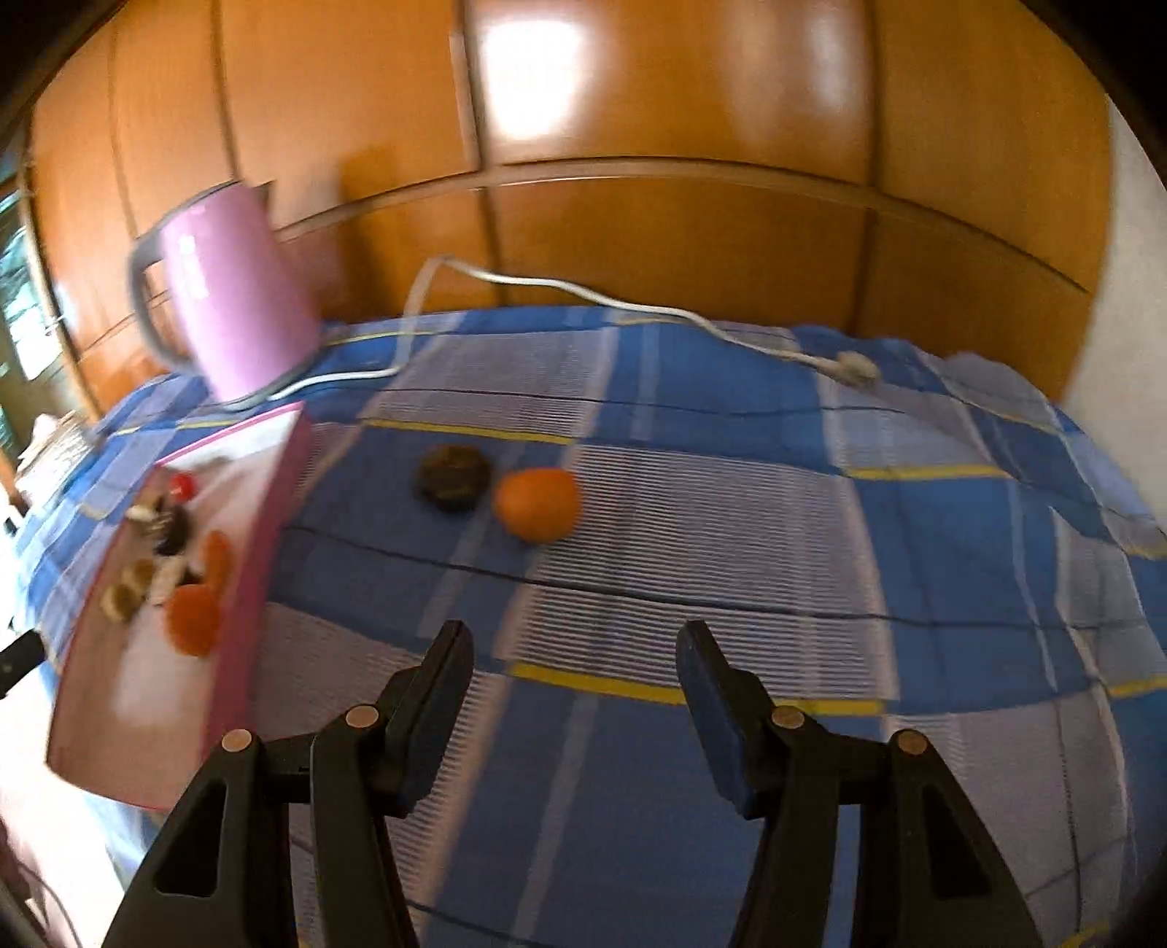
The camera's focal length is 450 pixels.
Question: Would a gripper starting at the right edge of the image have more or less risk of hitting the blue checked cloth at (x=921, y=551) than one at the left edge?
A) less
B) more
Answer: B

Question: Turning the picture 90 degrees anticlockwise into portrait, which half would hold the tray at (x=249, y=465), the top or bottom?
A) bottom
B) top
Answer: A

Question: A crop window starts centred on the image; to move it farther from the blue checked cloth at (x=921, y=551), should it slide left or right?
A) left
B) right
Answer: A

